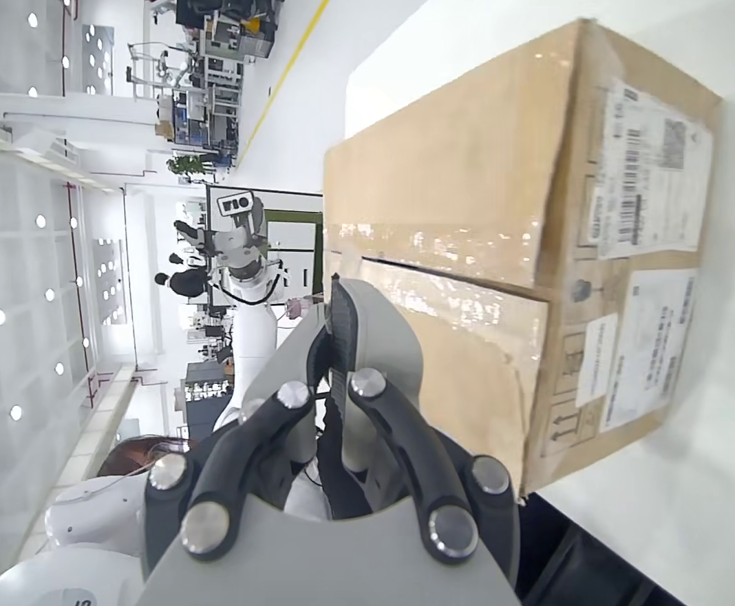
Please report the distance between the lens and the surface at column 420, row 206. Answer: 24.1 cm
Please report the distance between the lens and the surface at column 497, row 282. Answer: 18.7 cm
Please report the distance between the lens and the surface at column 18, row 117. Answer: 377.1 cm
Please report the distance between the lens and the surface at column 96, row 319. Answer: 553.1 cm
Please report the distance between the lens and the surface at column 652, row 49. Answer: 23.2 cm
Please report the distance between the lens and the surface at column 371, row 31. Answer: 175.6 cm
